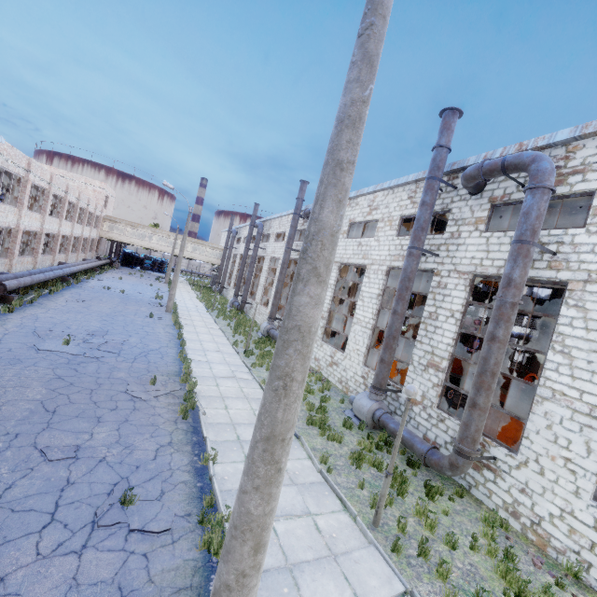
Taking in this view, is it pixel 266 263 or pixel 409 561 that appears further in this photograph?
pixel 266 263

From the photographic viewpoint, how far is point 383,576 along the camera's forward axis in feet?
18.8

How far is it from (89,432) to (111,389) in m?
2.67

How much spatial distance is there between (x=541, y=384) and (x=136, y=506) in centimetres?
1043

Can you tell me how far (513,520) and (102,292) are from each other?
1207 inches

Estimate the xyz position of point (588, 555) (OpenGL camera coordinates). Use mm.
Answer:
(6682, -5929, -6887)

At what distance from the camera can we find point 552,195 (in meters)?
8.94

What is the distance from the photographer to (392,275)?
15.8 metres

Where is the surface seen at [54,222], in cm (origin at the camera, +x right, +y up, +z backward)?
(-2240, 698, -2741)

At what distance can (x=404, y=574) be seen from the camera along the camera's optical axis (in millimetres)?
5969

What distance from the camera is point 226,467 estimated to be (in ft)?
25.6

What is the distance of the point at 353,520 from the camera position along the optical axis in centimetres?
707

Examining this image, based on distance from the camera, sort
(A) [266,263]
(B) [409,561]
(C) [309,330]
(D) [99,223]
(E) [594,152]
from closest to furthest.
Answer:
1. (C) [309,330]
2. (B) [409,561]
3. (E) [594,152]
4. (A) [266,263]
5. (D) [99,223]

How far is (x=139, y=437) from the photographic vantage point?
8148 millimetres

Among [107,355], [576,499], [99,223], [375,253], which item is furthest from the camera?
[99,223]

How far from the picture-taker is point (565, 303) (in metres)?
8.16

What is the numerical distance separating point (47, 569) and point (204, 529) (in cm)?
238

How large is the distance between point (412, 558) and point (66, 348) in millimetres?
14307

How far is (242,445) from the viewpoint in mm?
8945

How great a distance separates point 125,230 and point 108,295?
27.0 metres

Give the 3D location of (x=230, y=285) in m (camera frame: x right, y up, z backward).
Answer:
(-10.09, 1.88, -44.53)

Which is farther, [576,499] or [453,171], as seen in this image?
[453,171]

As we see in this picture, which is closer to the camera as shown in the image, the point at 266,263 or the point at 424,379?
the point at 424,379
